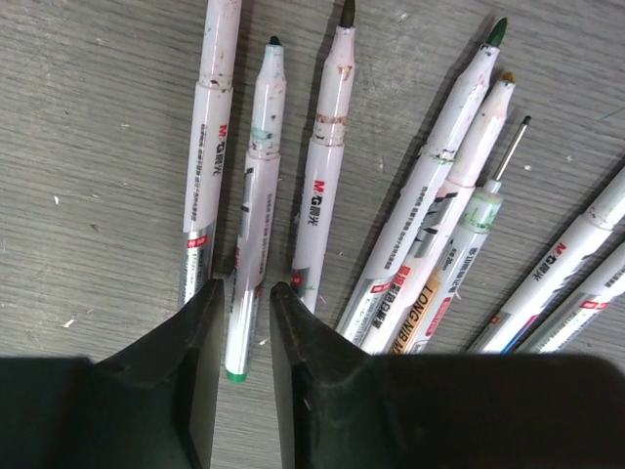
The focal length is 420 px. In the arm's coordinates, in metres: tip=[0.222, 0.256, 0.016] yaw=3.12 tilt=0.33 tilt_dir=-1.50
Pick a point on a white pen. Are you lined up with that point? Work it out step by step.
White pen: pixel (587, 234)
Spot straight below the gripper: (244, 291)
Offset right in the image ≈ 0.107 m
Offset up in the image ≈ 0.026 m
Image right, in the arm's axes = (cos(yaw), sin(yaw)) = (cos(3.12), sin(3.12)) = (-1.000, 0.022)
Image up, in the arm's axes = (-sin(yaw), cos(yaw)) = (-0.022, -1.000)
Move = offset right * image right + offset up * image up = 0.107 * (-1.000, 0.022) + 0.026 * (-0.022, -1.000) = (-0.108, -0.024) m
Target = tip + move = (0.222, 0.256) + (-0.108, -0.024) = (0.114, 0.232) m
Length of the move = sqrt((-0.108)^2 + (-0.024)^2) = 0.111 m
Lined up (within 0.02 m)? 0.111 >= 0.02, so no
